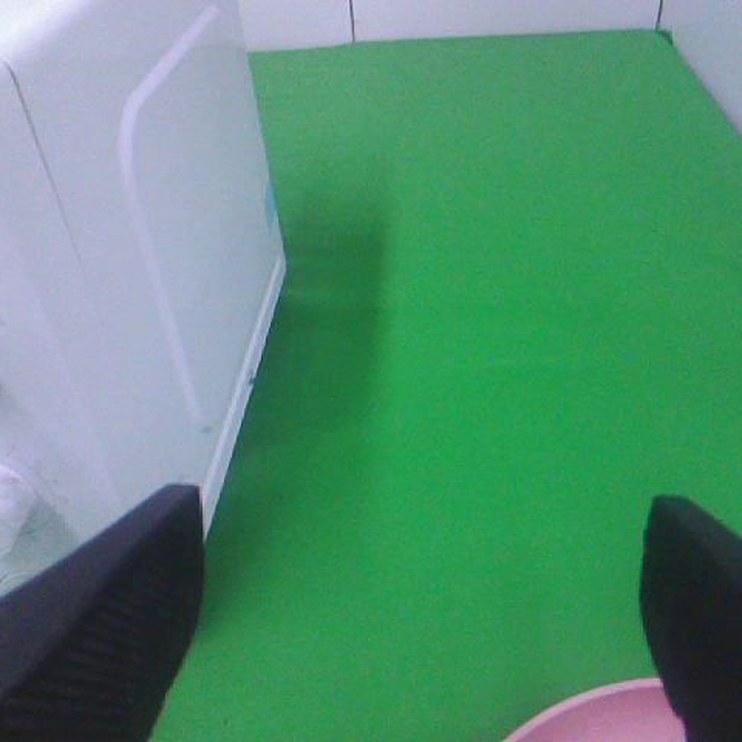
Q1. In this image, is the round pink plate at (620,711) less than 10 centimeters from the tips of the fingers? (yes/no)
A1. No

